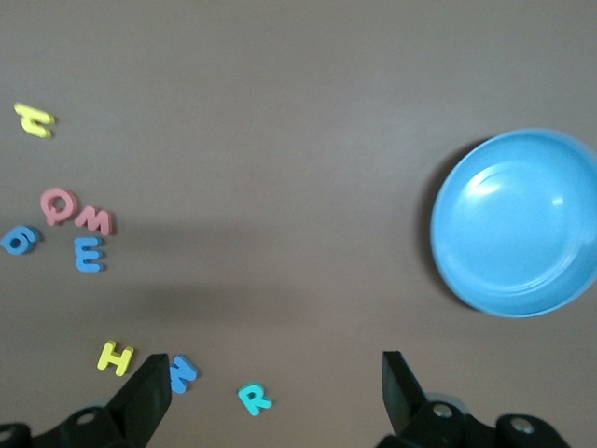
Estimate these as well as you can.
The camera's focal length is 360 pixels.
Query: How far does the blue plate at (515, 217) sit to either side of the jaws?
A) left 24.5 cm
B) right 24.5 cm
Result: B) right 24.5 cm
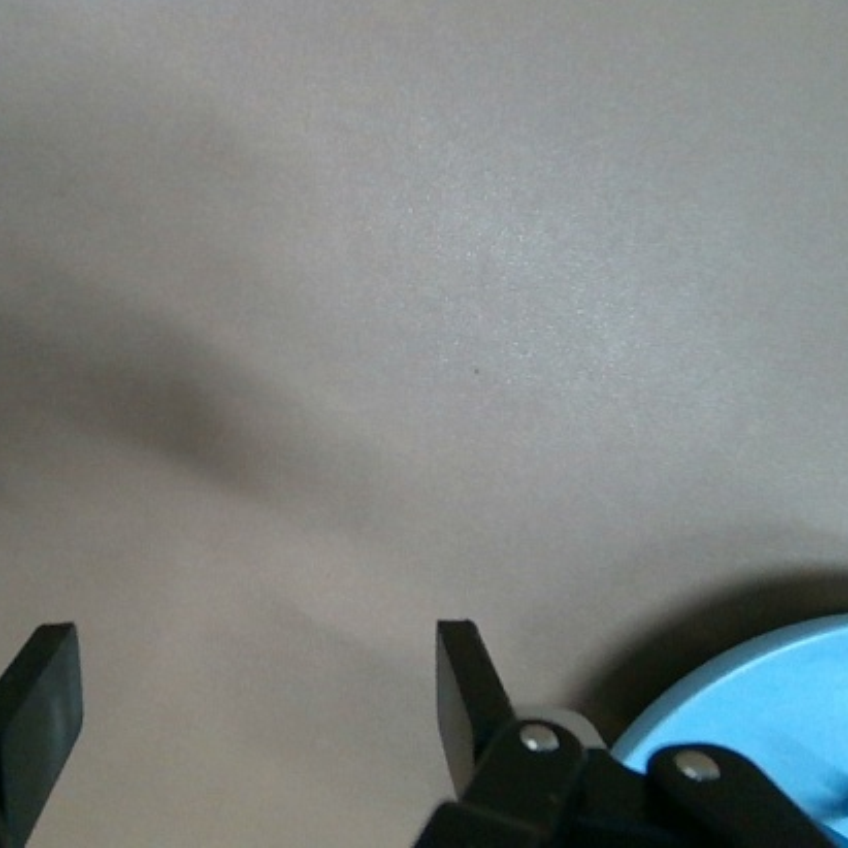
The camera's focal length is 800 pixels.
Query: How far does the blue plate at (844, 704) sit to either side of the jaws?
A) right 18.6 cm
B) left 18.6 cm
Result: A) right 18.6 cm
